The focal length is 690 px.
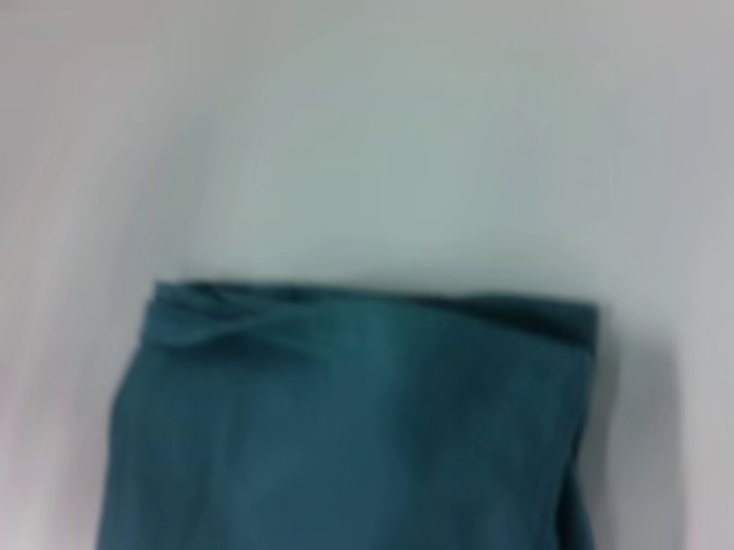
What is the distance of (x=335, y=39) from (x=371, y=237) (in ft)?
0.454

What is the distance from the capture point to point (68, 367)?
52.3cm

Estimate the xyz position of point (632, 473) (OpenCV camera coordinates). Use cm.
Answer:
(9.7, 7.3, 26.3)

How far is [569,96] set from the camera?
0.318 m

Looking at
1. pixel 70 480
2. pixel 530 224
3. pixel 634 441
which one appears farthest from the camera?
pixel 70 480

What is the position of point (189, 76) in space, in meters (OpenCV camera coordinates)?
(-0.136, -0.150, 0.518)

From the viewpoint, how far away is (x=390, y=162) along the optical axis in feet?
1.234

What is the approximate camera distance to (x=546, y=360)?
271 mm

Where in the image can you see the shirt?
[356,423]

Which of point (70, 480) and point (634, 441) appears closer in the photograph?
point (634, 441)

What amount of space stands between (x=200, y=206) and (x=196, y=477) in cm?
19.2

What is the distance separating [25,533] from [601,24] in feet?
1.644

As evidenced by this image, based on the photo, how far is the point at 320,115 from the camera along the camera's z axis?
1.378 feet

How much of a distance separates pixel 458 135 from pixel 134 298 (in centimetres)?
26.8

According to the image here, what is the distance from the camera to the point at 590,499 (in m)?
0.271

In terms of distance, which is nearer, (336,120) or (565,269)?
(565,269)

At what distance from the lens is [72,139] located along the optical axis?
60.7cm

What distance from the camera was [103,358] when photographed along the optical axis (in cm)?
49.7
